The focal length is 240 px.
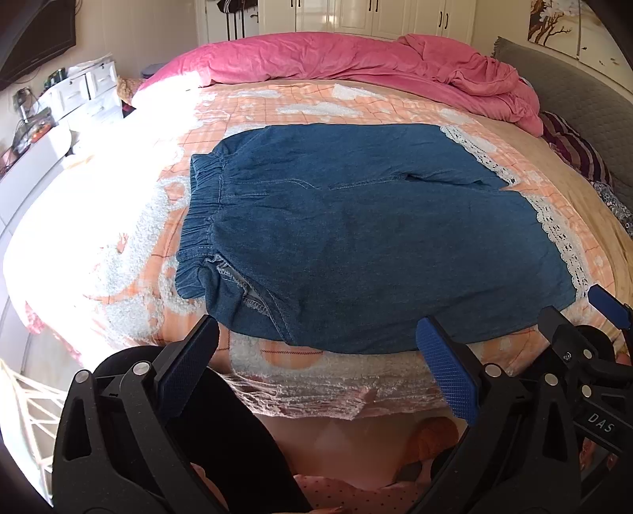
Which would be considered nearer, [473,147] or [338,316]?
[338,316]

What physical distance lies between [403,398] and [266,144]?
36.9cm

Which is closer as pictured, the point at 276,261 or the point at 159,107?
the point at 276,261

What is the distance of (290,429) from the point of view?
47.6 cm

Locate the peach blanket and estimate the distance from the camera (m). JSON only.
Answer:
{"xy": [301, 103], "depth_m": 0.485}

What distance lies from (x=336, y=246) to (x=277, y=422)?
0.517 m

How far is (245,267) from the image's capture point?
0.170 m

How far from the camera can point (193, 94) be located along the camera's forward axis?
605 millimetres

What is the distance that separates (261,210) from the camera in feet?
0.720

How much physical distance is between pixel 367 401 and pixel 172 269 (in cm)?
25.5

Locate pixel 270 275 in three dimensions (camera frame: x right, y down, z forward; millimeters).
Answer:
(-33, 16, 172)

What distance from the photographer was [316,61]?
67.7cm

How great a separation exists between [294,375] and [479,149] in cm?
51.8

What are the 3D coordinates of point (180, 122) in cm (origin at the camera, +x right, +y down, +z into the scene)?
(-30.2, -29.1, 42.7)

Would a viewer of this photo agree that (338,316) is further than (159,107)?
No

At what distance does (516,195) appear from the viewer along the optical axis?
27.2 centimetres

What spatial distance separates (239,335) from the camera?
0.583 ft

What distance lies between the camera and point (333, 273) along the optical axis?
0.189 metres
